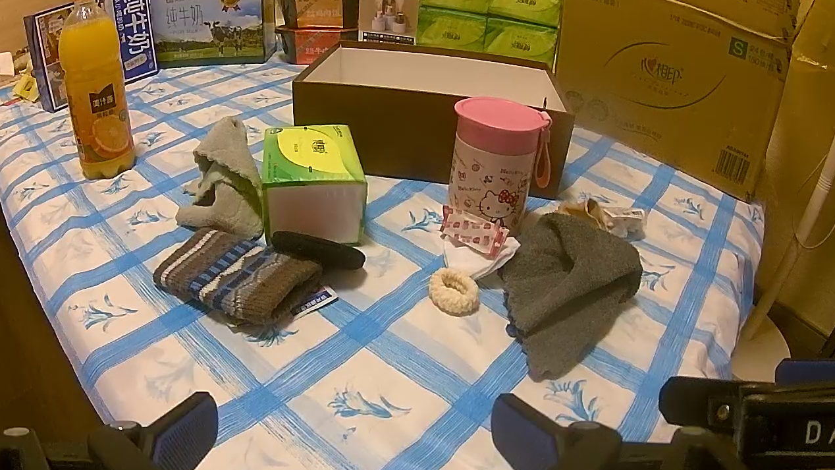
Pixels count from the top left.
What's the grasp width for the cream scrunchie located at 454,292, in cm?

~4.9 cm.

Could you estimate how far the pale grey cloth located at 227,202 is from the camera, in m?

~0.489 m.

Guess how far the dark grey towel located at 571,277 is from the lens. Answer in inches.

~15.0 in.

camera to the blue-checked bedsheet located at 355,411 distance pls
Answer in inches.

~13.7 in.

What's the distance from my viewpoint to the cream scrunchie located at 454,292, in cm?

~42.7 cm.

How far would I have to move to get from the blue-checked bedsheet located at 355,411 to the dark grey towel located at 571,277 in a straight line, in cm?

~20.6 cm.

